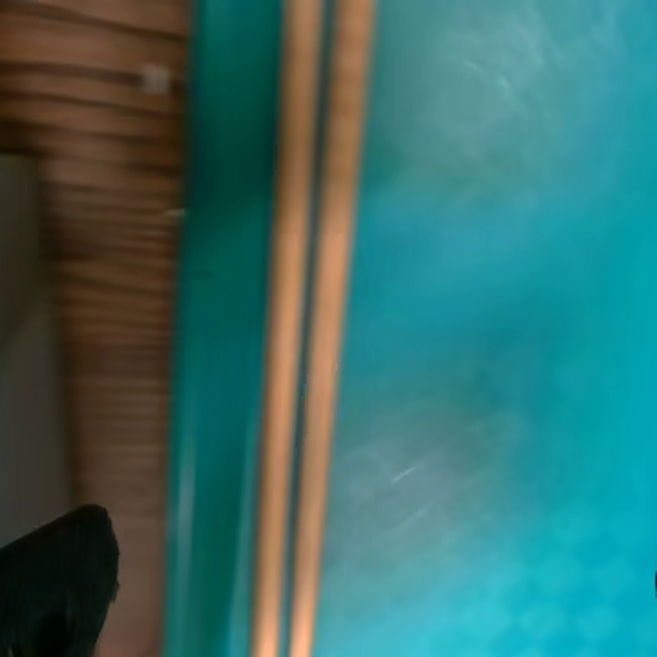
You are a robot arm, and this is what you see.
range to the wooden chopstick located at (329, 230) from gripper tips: 70 mm.
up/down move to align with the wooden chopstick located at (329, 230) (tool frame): Up by 33 mm.
